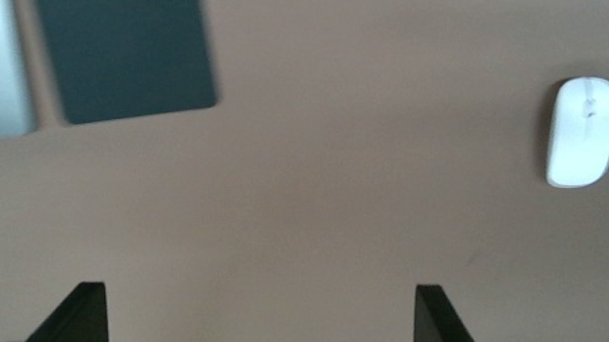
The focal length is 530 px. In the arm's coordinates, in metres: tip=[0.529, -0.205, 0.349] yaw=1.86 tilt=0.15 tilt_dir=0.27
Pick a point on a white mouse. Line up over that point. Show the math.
White mouse: pixel (584, 127)
Spot straight below the gripper: (283, 90)
Offset right in the image ≈ 0.289 m
Offset up in the image ≈ -0.036 m
Image right, in the arm's axes = (cos(yaw), sin(yaw)) = (cos(1.86), sin(1.86)) = (-0.285, 0.958)
Image up, in the arm's axes = (-sin(yaw), cos(yaw)) = (-0.958, -0.285)
Move = offset right × image right + offset up × image up = 0.289 × (-0.285, 0.958) + (-0.036) × (-0.958, -0.285) = (-0.048, 0.287) m
Target = tip + move = (0.529, -0.205) + (-0.048, 0.287) = (0.481, 0.082) m
Length of the move = √((-0.048)² + 0.287²) = 0.291 m
Already lined up (within 0.02 m)? 0.291 ≥ 0.02, so no
